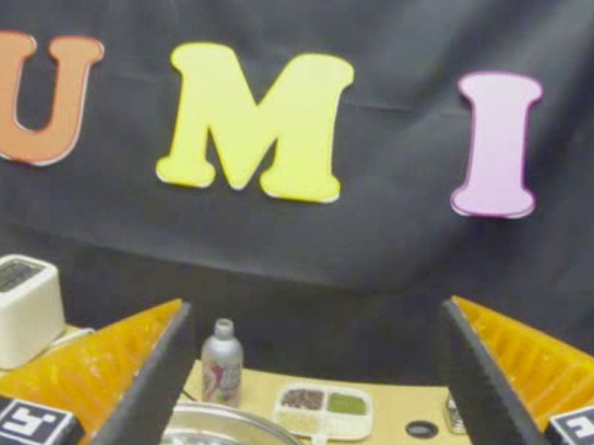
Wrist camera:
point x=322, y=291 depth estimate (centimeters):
86.6
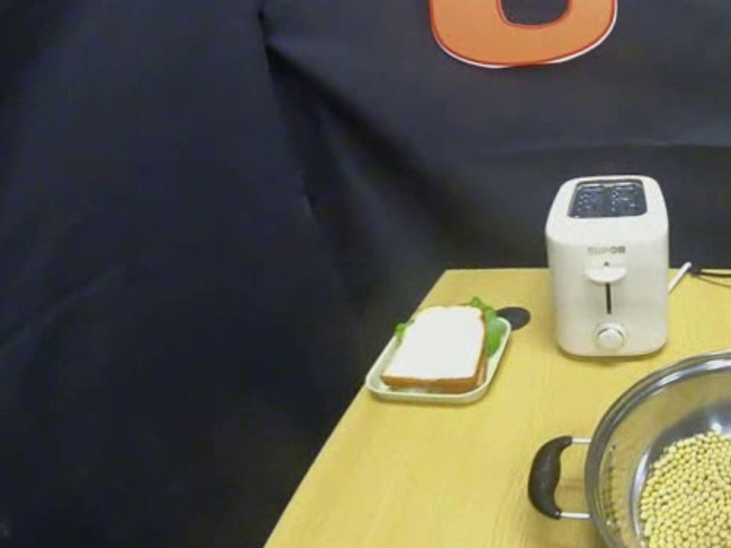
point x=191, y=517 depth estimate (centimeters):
70.2
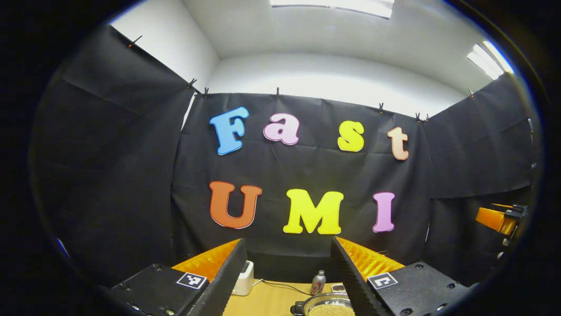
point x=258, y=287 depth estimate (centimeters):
55.9
